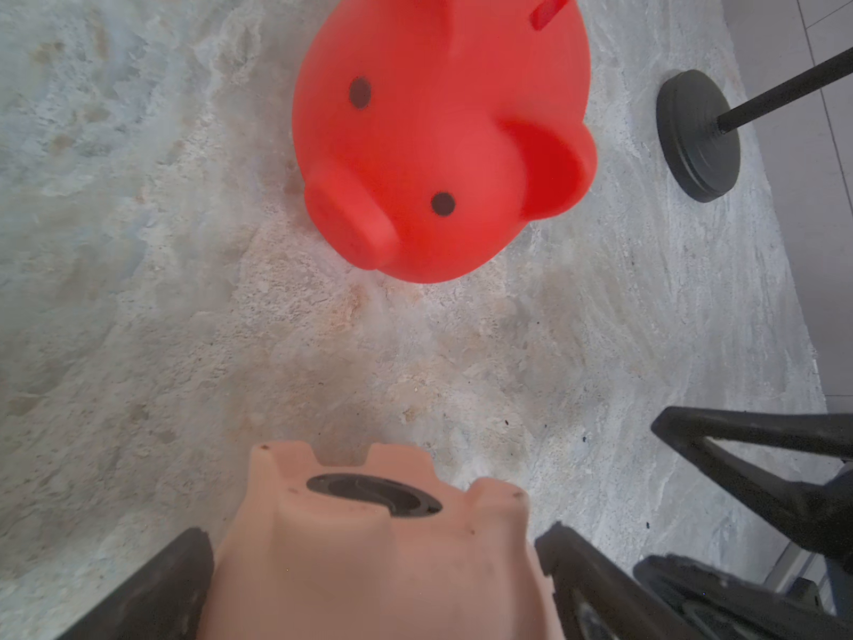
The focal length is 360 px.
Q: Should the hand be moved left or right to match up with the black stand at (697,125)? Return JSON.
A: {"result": "right"}
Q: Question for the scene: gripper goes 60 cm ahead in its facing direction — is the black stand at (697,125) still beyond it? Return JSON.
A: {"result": false}
